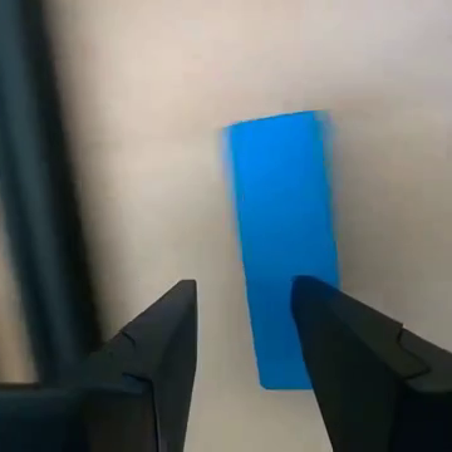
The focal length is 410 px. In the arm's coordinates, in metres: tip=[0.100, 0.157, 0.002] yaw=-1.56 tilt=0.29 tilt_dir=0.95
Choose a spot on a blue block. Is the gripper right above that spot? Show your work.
Blue block: at (284, 240)
Going straight down, the gripper lands at: (243, 300)
Gap right in the image: about 0.010 m
Gap up in the image: about 0.017 m
Image right, in the arm's axes = (cos(yaw), sin(yaw)) = (cos(-1.56), sin(-1.56)) = (0.011, -1.000)
Image up, in the arm's axes = (-sin(yaw), cos(yaw)) = (1.000, 0.011)
Move = gap right * image right + gap up * image up = 0.010 * (0.011, -1.000) + 0.017 * (1.000, 0.011) = (0.017, -0.010) m
Goal = tip + move = (0.100, 0.157) + (0.017, -0.010) = (0.117, 0.147) m
Distance to move = sqrt(0.017^2 + (-0.010)^2) = 0.01972 m
Lined up (within 0.02 m)? 0.01972 < 0.02, so yes
